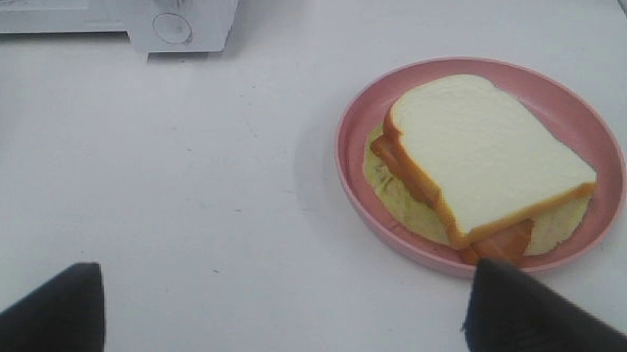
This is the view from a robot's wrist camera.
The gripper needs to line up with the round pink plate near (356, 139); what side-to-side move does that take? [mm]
64mm right, roughly.

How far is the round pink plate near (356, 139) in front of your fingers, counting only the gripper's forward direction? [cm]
Close to 31.8cm.

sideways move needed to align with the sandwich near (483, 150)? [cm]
14.4cm right, approximately.

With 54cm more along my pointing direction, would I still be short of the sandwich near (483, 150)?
Nope.

